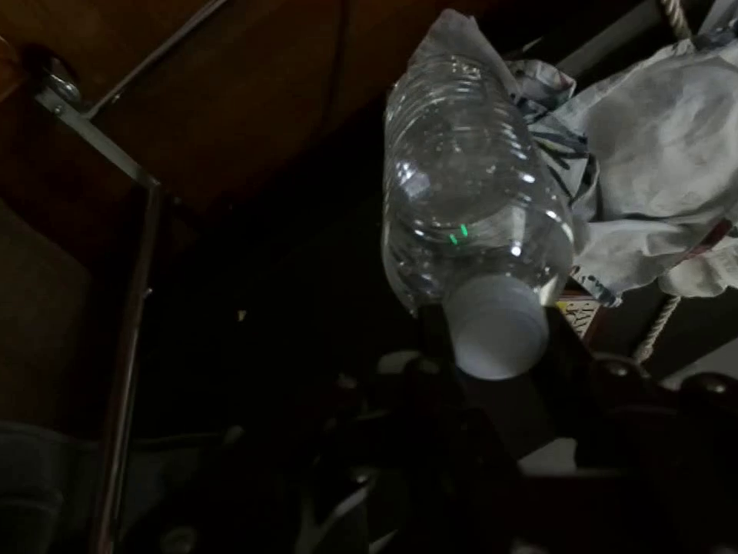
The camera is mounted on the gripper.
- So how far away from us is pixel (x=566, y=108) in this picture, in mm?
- Roughly 471mm.
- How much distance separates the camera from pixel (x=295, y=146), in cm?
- Roughly 94.5cm.
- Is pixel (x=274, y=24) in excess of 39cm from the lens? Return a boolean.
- True
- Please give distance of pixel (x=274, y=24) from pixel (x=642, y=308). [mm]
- Roughly 645mm.
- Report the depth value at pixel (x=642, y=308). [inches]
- Roughly 27.1in.
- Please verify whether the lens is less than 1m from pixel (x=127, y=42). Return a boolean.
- True
